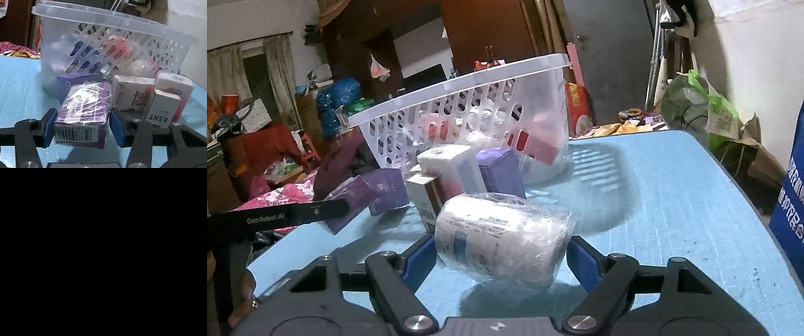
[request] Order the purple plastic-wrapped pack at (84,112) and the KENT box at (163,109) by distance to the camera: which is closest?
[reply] Should be the purple plastic-wrapped pack.
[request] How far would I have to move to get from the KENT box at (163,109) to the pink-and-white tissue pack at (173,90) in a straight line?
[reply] Just about 1.2 in.
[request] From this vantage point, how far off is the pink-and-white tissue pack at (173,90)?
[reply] It's 9.2 in away.
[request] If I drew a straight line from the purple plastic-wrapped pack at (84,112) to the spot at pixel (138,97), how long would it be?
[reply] About 5.5 in apart.
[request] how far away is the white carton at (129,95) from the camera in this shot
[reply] Approximately 10.1 in.
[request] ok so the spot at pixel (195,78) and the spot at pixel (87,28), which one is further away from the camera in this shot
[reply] It would be the spot at pixel (195,78).
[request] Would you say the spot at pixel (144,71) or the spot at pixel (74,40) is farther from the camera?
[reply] The spot at pixel (144,71) is the more distant one.
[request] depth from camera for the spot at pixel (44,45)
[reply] Looks like 9.8 in.
